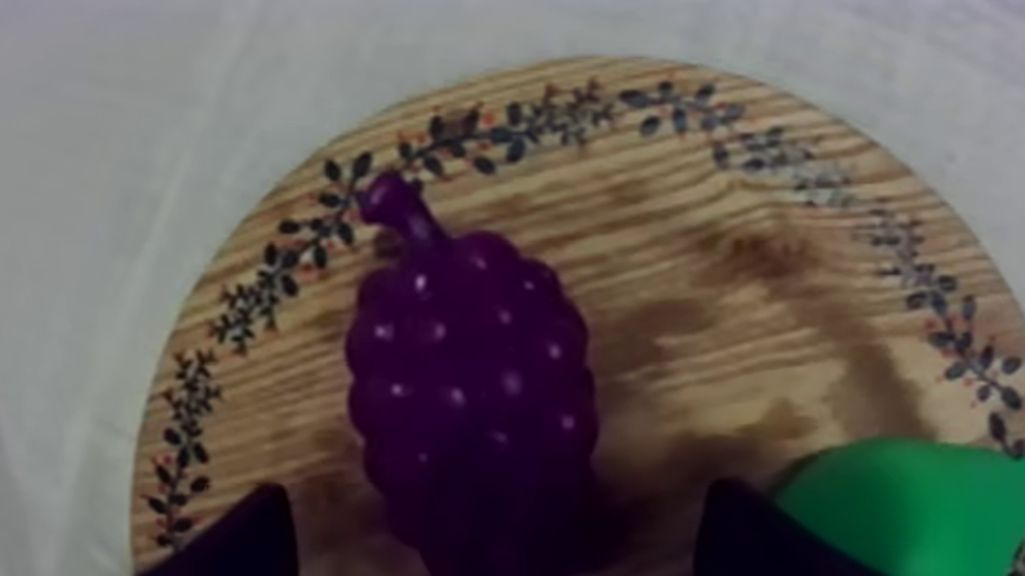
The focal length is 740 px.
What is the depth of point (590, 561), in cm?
22.2
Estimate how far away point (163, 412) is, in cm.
24.6
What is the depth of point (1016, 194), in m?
0.202
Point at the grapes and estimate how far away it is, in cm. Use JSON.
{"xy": [468, 408], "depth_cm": 18.0}
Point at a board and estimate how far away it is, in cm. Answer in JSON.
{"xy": [715, 285], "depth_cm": 22.0}
